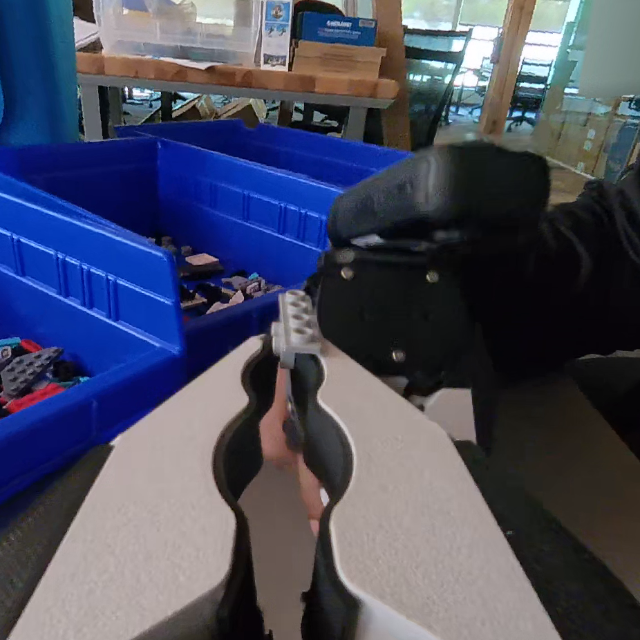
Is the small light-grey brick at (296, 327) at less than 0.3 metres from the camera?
yes
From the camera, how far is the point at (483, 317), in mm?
Close to 406 millimetres.
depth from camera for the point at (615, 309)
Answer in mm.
Its depth is about 420 millimetres.
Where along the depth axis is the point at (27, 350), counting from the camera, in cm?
I'd say 36.3 centimetres.
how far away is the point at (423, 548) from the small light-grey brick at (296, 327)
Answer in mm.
It's about 65 millimetres.
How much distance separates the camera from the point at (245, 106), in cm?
Depth: 314.2 centimetres.
